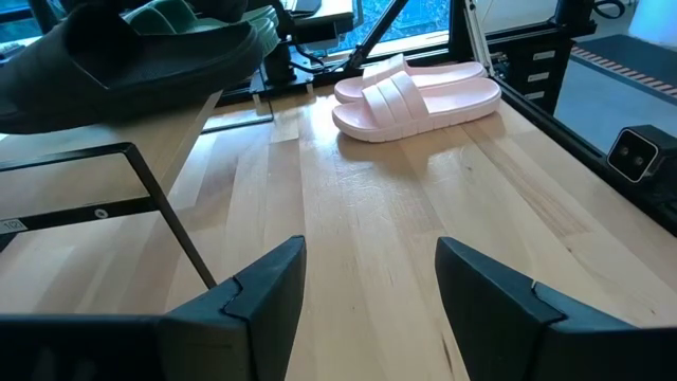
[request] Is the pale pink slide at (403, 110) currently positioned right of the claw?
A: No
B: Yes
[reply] B
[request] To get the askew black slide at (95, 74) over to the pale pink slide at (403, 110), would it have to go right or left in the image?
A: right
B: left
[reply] A
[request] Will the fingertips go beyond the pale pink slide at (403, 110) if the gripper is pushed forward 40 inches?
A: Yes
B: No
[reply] A
